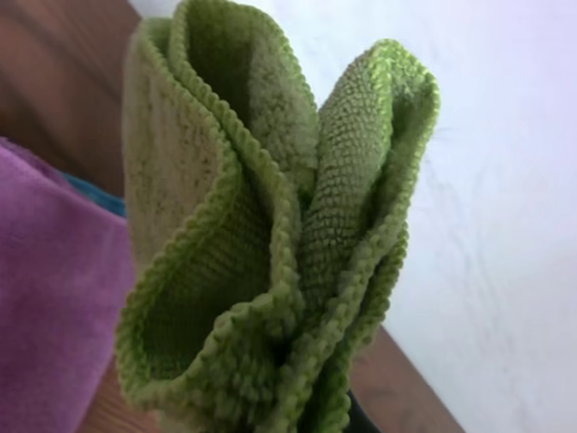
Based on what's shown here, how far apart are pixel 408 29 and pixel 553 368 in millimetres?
570

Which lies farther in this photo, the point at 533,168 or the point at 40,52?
the point at 533,168

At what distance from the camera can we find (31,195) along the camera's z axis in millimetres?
168

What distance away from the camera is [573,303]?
0.471 m

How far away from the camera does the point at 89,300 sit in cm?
19.6

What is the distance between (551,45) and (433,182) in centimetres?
15.3

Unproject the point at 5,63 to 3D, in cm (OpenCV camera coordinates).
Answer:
(-17.4, -9.4, 23.4)

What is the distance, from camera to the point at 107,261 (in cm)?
20.3

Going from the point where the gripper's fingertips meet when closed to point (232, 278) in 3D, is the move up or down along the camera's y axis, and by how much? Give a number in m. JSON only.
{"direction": "up", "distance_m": 0.021}

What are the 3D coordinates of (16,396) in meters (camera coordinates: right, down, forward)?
(-0.121, 0.080, 0.170)

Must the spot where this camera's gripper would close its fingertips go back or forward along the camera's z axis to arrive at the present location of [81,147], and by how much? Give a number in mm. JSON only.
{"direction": "forward", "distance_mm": 172}

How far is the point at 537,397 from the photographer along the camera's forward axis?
0.678 m

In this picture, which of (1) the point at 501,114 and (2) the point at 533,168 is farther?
(2) the point at 533,168

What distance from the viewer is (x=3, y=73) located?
233 mm

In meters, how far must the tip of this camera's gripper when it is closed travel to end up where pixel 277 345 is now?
0.031

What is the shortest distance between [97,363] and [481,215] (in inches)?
14.82

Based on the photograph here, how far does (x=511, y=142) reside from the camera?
1.121ft

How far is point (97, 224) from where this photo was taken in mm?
196

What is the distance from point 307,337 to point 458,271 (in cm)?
47.3

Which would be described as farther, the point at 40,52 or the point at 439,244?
the point at 439,244

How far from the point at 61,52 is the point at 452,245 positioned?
16.67 inches

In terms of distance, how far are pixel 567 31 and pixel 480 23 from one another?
57 millimetres

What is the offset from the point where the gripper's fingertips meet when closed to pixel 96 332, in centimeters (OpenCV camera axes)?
(-9.8, 2.7, 10.5)

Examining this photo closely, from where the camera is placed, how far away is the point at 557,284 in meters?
0.456

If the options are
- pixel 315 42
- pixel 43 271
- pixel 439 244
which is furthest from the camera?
pixel 439 244

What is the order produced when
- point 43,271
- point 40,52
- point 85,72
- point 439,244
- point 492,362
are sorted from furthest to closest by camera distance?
1. point 492,362
2. point 439,244
3. point 85,72
4. point 40,52
5. point 43,271

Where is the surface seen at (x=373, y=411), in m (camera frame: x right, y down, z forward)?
(0.121, 0.281, 0.560)
